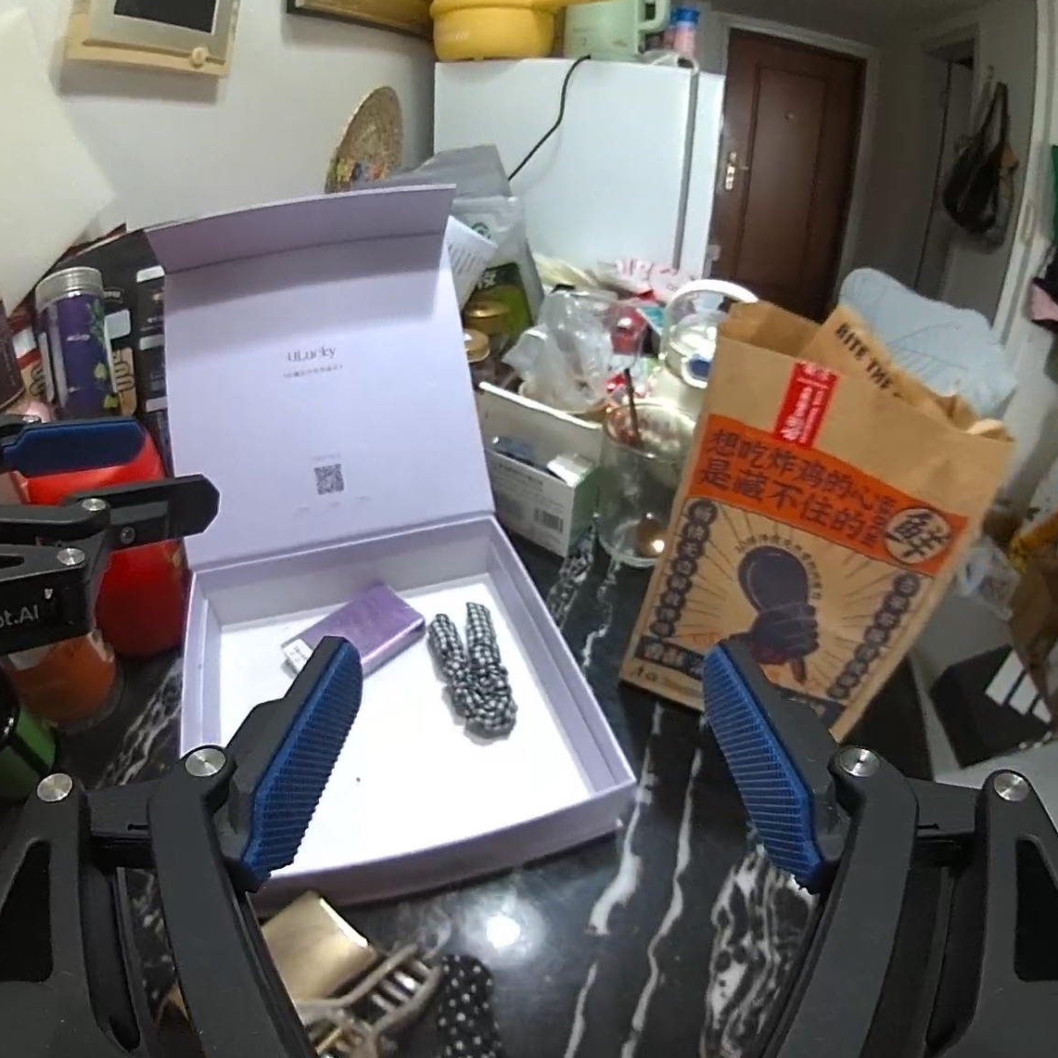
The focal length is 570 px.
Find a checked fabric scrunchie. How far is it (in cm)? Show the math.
Pixel: (475, 675)
Edges: (445, 681), (502, 664)
Size in pixels = sqrt((502 - 445)^2 + (681 - 664)^2) = 59 px
Actual size ≈ 3.6 cm
Distance from the camera = focal length * actual size / size in pixels = 570 * 3.6 / 59 = 34.8 cm
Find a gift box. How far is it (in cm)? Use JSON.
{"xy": [320, 390], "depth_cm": 37.3}
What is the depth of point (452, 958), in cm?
19.4
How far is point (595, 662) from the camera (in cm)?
37.5
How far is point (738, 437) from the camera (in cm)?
24.5
